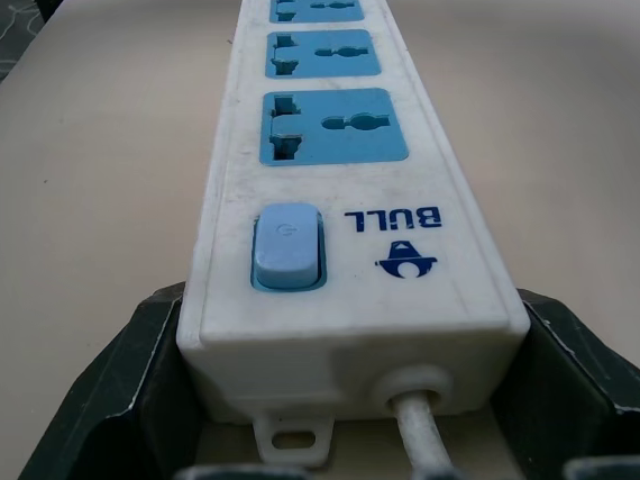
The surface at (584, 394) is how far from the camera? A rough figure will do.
It's roughly 0.06 meters from the lens.

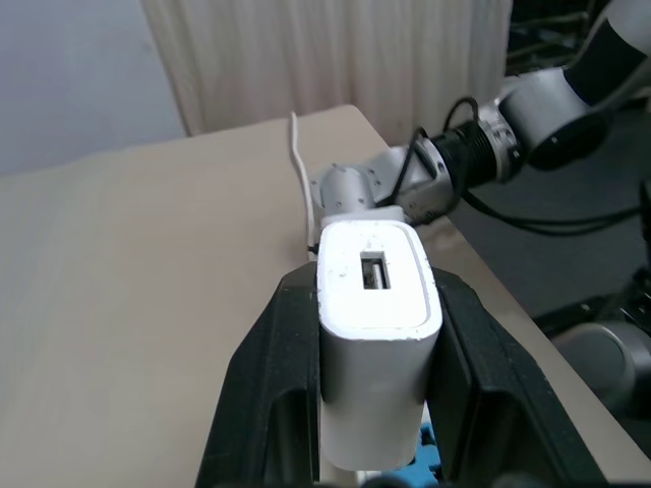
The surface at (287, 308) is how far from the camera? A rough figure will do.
It's roughly 0.07 meters from the lens.

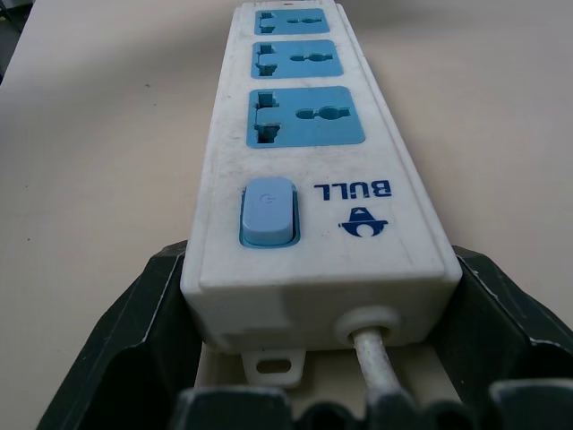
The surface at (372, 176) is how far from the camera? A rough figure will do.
It's roughly 0.08 meters from the lens.

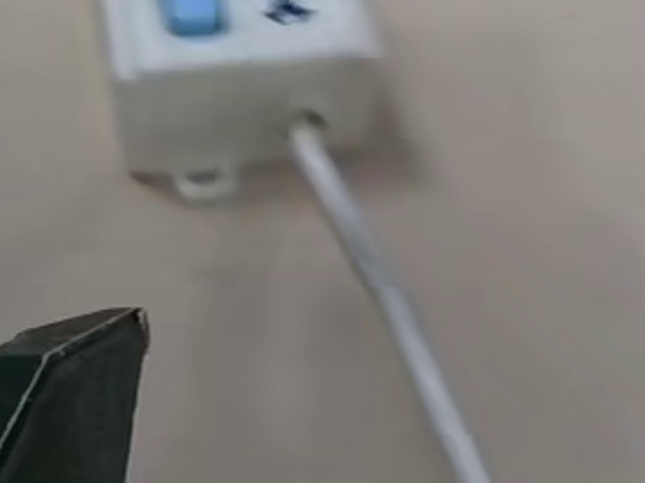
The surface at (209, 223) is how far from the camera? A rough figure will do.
It's roughly 0.22 meters from the lens.

